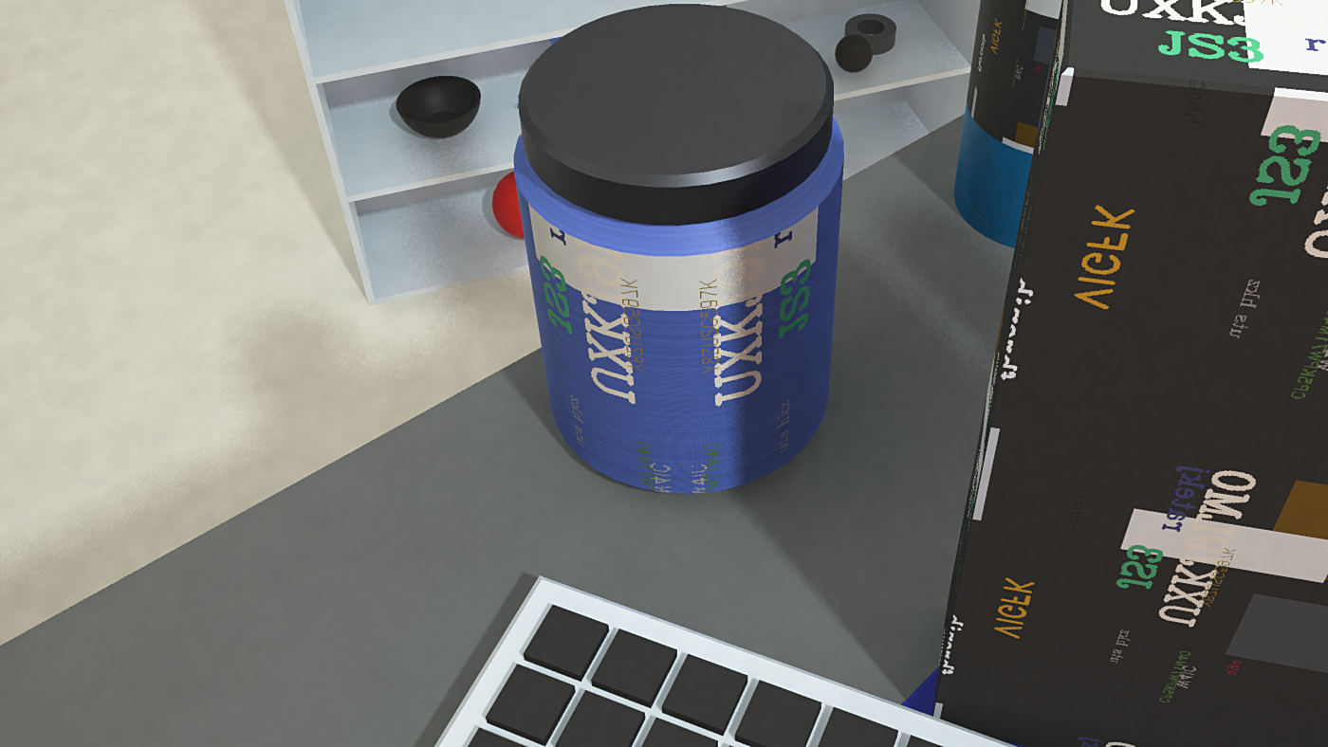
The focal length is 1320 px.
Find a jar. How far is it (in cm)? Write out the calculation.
Location: (682, 241)
Edges: (526, 248), (838, 248)
Span in the image = 838 - 526 = 312 px
Physical span ≈ 8.1 cm
Distance = focal length × physical span / span in the image = 1320 × 8.1 / 312 = 34.3 cm
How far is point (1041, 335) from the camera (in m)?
0.23
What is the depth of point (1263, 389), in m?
0.23
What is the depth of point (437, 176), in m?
1.41
